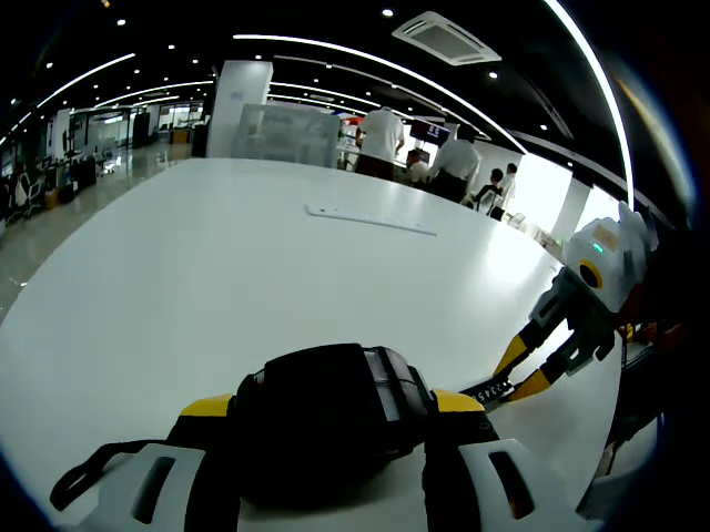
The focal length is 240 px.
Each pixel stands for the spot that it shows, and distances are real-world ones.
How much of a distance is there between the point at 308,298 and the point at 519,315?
0.31 m

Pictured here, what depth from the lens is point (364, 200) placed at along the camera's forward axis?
1.730 feet

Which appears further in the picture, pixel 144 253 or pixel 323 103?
pixel 323 103

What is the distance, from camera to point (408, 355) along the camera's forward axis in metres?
0.19

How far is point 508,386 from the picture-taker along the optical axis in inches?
6.44

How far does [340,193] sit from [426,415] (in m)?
0.52

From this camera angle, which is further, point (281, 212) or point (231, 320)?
point (281, 212)

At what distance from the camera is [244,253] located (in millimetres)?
257

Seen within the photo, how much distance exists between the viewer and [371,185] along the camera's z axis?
681 millimetres

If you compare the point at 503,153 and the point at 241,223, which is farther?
the point at 503,153

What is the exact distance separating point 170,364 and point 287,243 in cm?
20.6

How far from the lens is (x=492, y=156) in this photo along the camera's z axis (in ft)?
15.41

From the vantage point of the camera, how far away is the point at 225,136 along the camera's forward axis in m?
3.33

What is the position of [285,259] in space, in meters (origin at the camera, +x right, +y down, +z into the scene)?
(-0.069, -0.025, 0.264)

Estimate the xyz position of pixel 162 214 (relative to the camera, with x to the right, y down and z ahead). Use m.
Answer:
(-0.306, -0.112, 0.294)

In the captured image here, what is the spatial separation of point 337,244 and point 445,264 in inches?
6.87

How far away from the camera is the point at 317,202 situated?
443 millimetres

